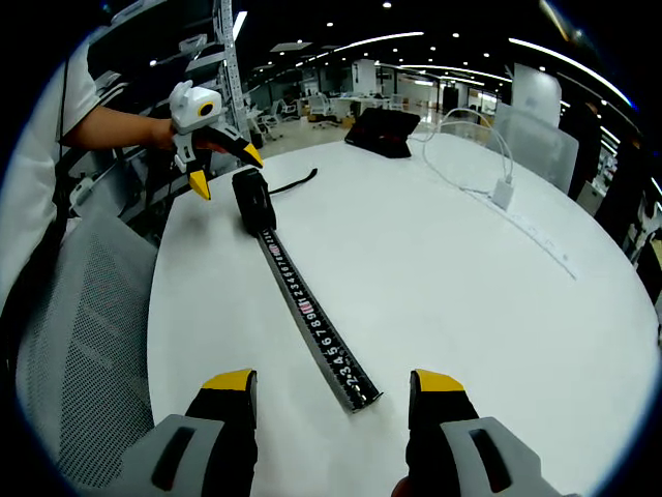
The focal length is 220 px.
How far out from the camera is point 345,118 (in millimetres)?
3654

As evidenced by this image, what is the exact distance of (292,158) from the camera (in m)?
0.53

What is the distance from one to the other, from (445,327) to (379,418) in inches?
4.10

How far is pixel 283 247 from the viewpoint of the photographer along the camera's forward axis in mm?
262

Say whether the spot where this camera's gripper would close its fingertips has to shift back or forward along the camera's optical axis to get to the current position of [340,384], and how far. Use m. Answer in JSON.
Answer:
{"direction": "forward", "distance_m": 0.020}

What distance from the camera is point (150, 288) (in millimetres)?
257

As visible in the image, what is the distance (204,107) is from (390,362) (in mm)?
396

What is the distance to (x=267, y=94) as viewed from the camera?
4.02m

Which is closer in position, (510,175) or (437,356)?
(437,356)

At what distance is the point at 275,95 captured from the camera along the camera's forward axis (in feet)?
13.49

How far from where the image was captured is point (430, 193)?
1.183 feet

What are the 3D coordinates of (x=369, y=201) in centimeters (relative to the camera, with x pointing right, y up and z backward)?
(5.7, 10.0, -34.3)

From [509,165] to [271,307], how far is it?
2.779ft

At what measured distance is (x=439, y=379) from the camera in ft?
0.28

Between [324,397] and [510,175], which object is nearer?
[324,397]

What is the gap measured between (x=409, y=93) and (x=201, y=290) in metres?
6.04

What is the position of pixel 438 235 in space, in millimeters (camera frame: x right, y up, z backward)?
(142, 38, -276)

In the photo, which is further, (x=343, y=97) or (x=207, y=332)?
(x=343, y=97)

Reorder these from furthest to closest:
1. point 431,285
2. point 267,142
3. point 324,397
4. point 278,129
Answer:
1. point 278,129
2. point 267,142
3. point 431,285
4. point 324,397

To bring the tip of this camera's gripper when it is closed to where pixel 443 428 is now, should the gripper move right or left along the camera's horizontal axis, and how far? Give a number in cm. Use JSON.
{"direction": "right", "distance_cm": 3.3}

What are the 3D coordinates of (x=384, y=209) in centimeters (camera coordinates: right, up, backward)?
(7.7, 8.2, -32.4)

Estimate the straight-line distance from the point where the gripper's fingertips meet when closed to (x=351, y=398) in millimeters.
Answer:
38

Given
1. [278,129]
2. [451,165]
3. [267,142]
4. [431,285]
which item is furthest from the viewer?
[278,129]

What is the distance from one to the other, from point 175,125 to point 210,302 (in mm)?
281

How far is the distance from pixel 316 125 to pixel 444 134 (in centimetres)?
397.2

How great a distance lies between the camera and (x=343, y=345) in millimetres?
169

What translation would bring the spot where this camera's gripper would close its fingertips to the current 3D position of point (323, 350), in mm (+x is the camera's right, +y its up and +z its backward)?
(-13, -9, -42)
